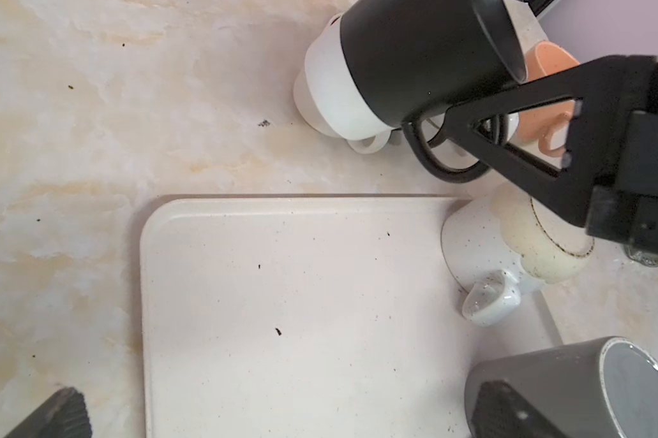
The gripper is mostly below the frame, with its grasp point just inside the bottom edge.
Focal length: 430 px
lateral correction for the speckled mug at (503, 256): right
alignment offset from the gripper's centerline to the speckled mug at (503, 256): 0.19 meters to the right / 0.13 meters down
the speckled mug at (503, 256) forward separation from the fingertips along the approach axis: 0.23 meters
